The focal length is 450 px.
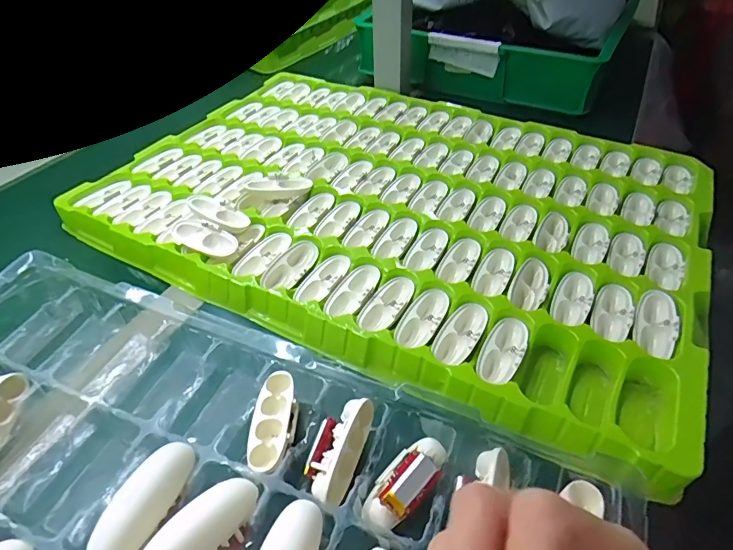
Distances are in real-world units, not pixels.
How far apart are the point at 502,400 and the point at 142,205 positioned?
0.399 metres

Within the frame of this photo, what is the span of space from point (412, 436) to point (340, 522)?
76mm

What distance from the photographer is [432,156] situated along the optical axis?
0.533 m

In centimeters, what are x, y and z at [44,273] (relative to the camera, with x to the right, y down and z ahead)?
(-26.1, -0.1, 36.9)

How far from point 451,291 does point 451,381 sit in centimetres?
8.5

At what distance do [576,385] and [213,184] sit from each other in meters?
0.405

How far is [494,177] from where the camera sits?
1.604 feet

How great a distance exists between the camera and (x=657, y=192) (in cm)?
45.3

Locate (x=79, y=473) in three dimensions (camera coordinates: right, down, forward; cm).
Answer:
(-18.3, 12.6, 28.9)

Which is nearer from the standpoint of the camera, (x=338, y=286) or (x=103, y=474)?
(x=103, y=474)

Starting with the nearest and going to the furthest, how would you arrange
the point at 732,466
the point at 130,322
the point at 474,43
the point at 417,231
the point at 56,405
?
the point at 56,405 < the point at 130,322 < the point at 417,231 < the point at 474,43 < the point at 732,466

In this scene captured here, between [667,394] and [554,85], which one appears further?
[554,85]

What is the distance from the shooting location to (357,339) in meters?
0.327

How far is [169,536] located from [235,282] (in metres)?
0.189

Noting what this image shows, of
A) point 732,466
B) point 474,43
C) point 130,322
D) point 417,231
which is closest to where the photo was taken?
point 130,322

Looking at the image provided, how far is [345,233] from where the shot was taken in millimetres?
426

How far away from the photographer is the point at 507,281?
1.219ft

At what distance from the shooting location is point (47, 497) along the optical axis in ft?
0.903

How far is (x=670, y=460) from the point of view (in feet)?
0.828

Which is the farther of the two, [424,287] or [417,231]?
[417,231]

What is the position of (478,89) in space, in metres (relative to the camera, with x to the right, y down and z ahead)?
(0.165, -0.274, 0.669)

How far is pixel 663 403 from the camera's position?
0.993 ft

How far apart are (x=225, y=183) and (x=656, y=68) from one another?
93.8 cm
